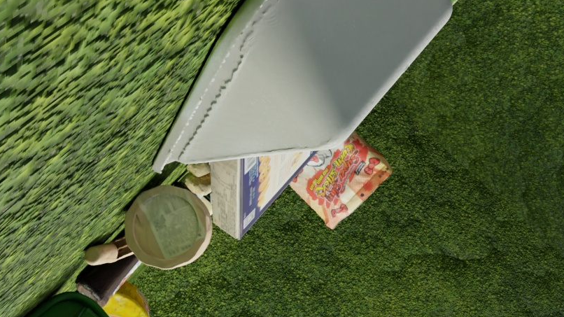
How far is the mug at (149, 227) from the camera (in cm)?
64.6
